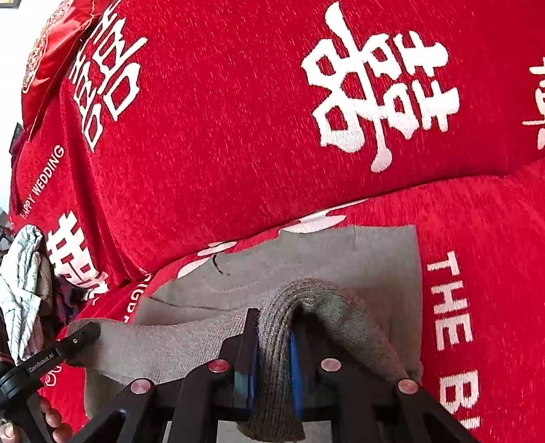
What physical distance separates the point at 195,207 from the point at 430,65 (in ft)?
1.25

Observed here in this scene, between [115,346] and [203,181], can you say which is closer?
[115,346]

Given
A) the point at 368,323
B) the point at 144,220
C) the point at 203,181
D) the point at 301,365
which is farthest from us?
the point at 144,220

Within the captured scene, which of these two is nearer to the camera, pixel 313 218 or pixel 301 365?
pixel 301 365

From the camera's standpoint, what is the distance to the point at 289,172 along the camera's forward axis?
1.048 ft

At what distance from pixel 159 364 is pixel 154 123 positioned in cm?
31.8

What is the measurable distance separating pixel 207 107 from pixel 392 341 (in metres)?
0.33

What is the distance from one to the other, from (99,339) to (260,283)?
21.3 cm

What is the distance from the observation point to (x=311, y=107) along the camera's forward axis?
10.67 inches

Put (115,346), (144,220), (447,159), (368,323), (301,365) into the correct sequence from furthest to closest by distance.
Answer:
(144,220), (447,159), (115,346), (368,323), (301,365)

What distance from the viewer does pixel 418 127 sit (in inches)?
9.77

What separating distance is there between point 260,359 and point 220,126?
0.29 meters

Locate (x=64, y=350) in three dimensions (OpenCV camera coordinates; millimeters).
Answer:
(-213, 122, 168)

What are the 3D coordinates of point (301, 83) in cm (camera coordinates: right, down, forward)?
(3.3, -16.1, 26.3)

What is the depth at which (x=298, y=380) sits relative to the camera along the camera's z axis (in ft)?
0.22

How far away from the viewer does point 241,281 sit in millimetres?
338

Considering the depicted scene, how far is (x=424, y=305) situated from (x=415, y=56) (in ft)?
0.89

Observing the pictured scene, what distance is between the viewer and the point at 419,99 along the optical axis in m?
0.23

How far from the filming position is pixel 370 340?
11.1 cm

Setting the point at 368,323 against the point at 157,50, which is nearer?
the point at 368,323

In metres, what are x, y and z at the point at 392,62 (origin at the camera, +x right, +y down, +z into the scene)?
(0.134, -0.186, 0.225)

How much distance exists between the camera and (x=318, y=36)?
0.23m

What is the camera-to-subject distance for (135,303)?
534mm
